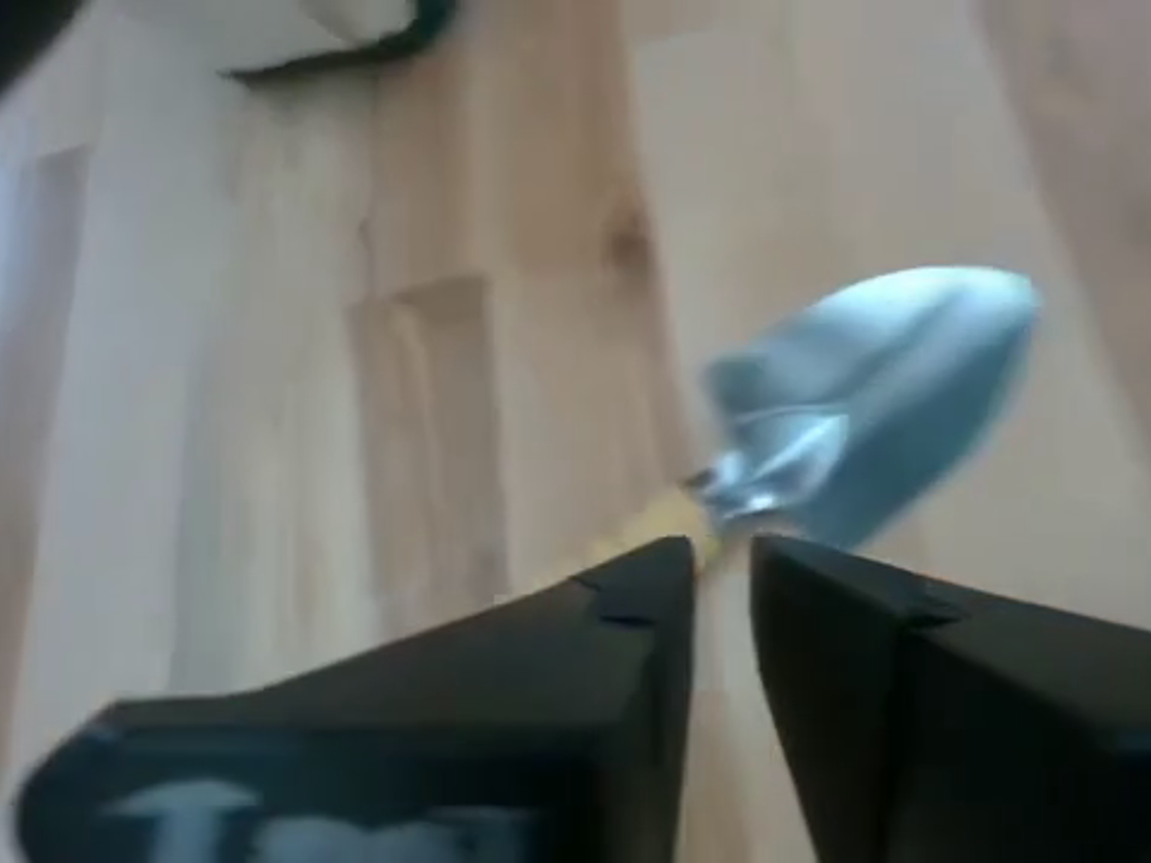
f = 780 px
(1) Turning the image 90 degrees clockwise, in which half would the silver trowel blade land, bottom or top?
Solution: Bottom.
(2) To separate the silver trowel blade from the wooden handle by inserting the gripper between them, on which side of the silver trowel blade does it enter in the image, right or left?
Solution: Left.
